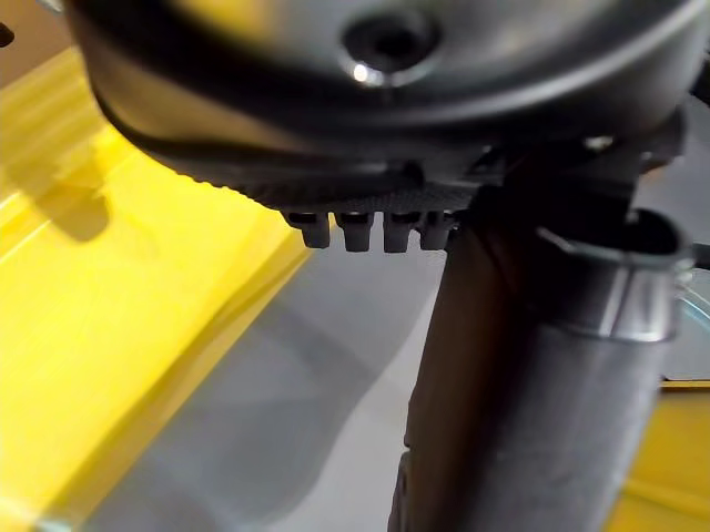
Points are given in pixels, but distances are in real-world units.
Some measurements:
Compute the norm of the vector from point (x=169, y=142) to point (x=478, y=248).

Around 0.050 m

dist point (x=312, y=88) to point (x=592, y=90)?

Around 0.035 m

Point (x=592, y=90) — depth?

Around 0.040 m

Distance between point (x=605, y=436) and point (x=588, y=163) please

Around 0.036 m

Which is more close to camera, point (x=321, y=193) or point (x=605, y=436)?

Point (x=605, y=436)

